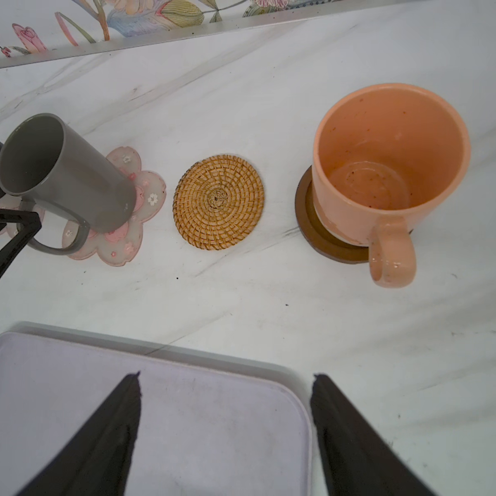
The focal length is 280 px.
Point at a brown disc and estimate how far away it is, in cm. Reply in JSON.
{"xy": [219, 197], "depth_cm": 31.2}
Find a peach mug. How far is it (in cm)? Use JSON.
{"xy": [392, 147], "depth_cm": 23.0}
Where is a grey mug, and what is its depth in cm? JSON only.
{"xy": [53, 171], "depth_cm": 23.7}
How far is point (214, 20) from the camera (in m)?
0.418
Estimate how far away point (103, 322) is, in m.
0.316
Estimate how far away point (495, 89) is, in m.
0.264
